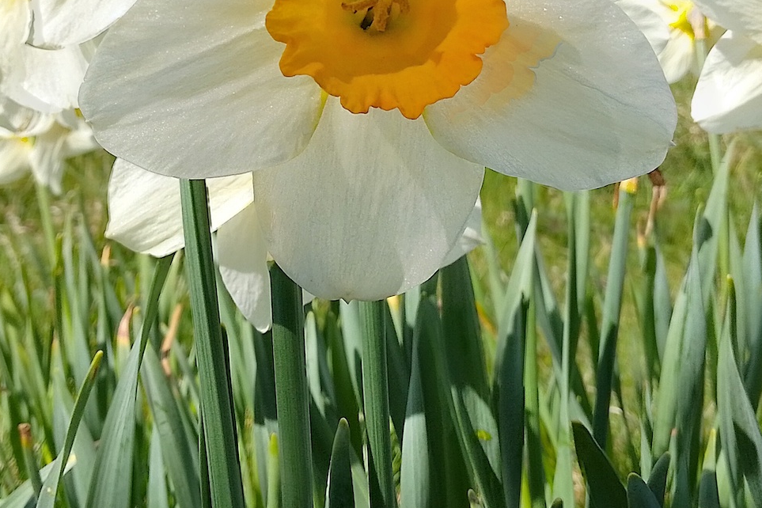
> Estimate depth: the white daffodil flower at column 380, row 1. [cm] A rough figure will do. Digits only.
20
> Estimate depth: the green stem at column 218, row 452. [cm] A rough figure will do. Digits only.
21
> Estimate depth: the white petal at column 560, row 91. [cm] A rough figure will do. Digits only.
19
